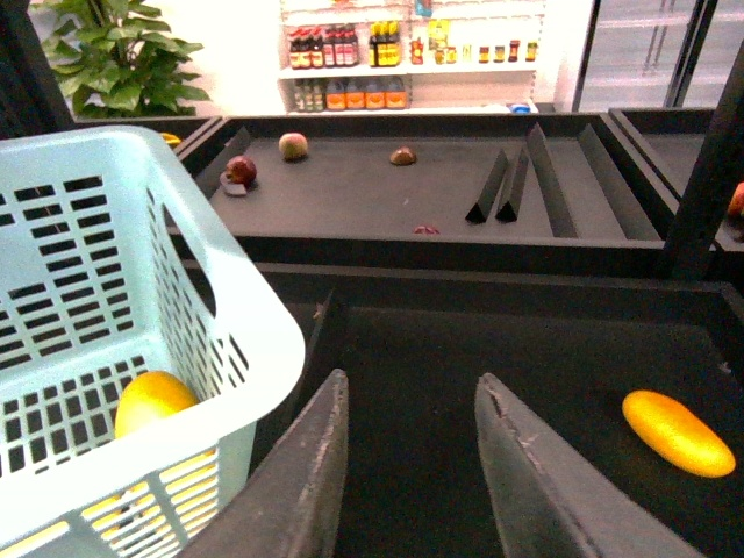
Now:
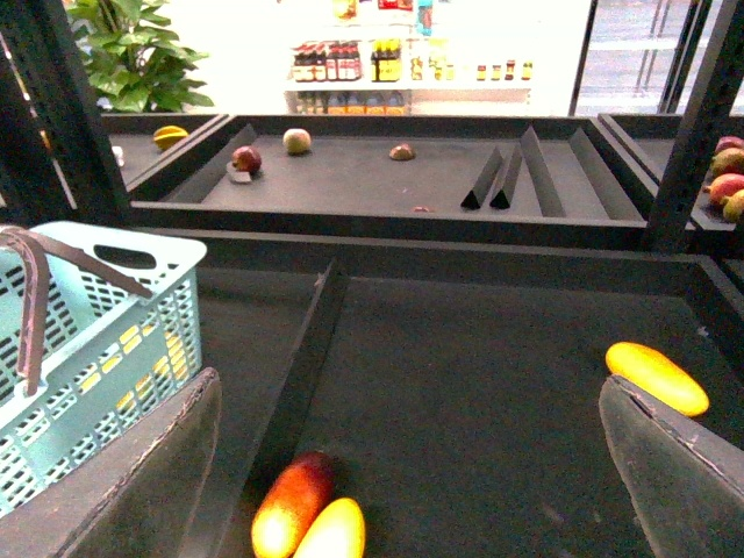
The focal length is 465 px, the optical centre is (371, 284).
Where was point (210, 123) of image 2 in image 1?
[203, 129]
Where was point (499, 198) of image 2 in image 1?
[505, 210]
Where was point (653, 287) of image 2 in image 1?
[671, 317]
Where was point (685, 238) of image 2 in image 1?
[705, 262]
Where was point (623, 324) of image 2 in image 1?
[638, 360]
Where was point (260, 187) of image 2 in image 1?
[256, 200]
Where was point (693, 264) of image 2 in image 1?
[715, 294]
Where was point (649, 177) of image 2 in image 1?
[663, 184]
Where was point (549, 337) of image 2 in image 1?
[561, 378]
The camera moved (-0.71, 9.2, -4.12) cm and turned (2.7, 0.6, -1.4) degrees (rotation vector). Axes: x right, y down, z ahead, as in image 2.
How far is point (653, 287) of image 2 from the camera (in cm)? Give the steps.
Same point in image 1: (671, 317)
Lens distortion: small
With the camera's turn undone = (671, 317) rotated by (-2.7, -0.6, 1.4) degrees = (664, 346)
Disparity in y = 346 − 287 = 59 px
Pixels from centre = 346 − 284 = 62 px
Depth = (focal length × move down − pixels from centre × move ahead) ÷ disparity = (465 × 9.2 − 62 × (-4.12)) ÷ 59 = (4278 − (-255.44)) ÷ 59 = 4533.44 ÷ 59 = 76.8 cm
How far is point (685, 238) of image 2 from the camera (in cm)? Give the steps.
Same point in image 1: (705, 262)
Lens distortion: small
With the camera's turn undone = (705, 262) rotated by (-2.7, -0.6, 1.4) degrees = (698, 292)
Disparity in y = 292 − 238 = 54 px
Pixels from centre = 292 − 284 = 8 px
Depth = (focal length × move down − pixels from centre × move ahead) ÷ disparity = (465 × 9.2 − 8 × (-4.12)) ÷ 54 = (4278 − (-32.96)) ÷ 54 = 4310.96 ÷ 54 = 79.8 cm
